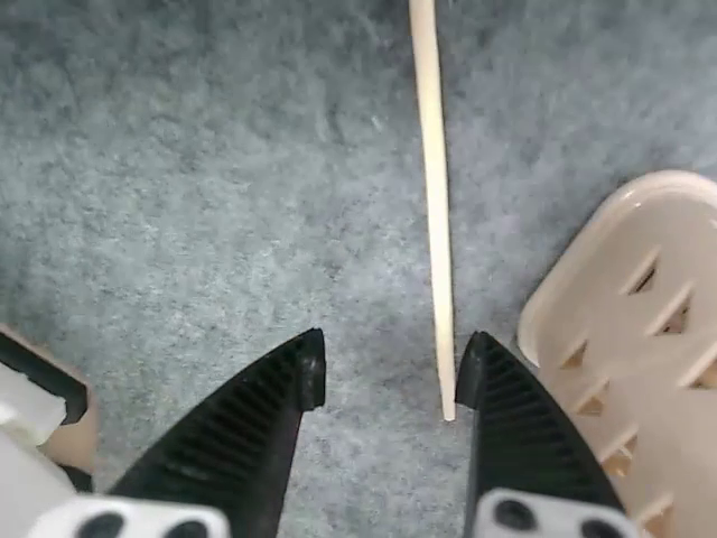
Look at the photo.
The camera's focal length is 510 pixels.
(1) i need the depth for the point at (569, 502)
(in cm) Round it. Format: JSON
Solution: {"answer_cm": 8}
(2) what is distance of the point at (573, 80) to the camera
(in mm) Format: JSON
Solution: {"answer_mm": 146}
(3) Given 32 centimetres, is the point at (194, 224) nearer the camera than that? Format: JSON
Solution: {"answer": true}
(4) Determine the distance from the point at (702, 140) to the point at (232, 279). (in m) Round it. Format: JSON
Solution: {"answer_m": 0.16}
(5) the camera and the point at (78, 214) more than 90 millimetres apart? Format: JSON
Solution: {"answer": true}
